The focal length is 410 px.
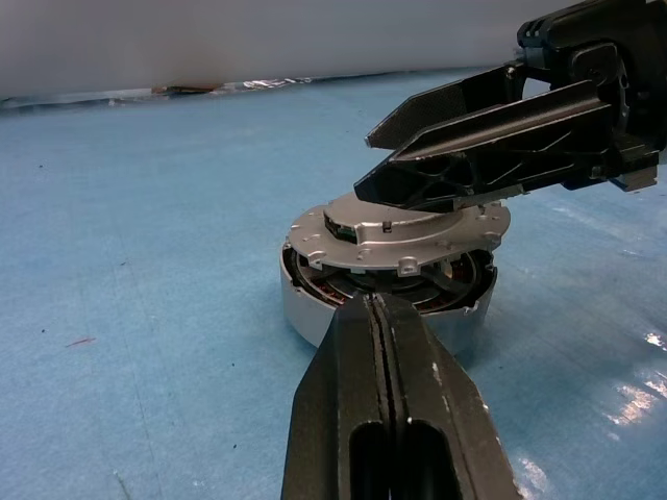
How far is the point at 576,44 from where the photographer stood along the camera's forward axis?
4.81 inches

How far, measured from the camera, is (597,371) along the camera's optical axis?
0.184 m

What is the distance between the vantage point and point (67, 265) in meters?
0.232

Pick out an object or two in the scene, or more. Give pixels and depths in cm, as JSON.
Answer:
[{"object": "motor housing", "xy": [313, 302], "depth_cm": 16.1}]

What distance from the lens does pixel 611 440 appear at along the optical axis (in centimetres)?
15.7

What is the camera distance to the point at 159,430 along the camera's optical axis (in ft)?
0.505

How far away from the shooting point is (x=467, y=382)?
6.8 centimetres

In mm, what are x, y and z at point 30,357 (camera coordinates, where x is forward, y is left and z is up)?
(179, 134, -46)

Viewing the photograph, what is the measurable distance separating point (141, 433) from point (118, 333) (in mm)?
59

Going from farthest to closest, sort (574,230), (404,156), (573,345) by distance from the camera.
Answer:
(574,230), (573,345), (404,156)

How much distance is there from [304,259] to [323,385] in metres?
0.107

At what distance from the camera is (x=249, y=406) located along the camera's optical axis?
163 millimetres

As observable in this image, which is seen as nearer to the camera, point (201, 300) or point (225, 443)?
point (225, 443)

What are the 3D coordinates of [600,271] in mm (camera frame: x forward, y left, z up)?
(253, -164, -10)

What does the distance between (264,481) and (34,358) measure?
4.71 inches

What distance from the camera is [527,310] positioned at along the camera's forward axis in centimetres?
21.5

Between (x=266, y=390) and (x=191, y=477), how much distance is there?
42 mm

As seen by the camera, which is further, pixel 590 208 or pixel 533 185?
pixel 590 208
